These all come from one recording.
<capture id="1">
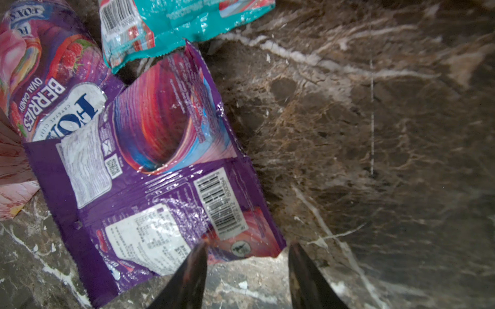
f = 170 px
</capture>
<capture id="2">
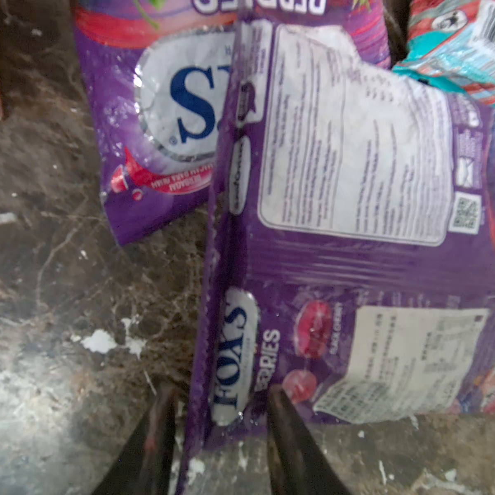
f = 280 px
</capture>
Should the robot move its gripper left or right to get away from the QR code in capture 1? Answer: right
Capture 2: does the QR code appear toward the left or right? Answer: right
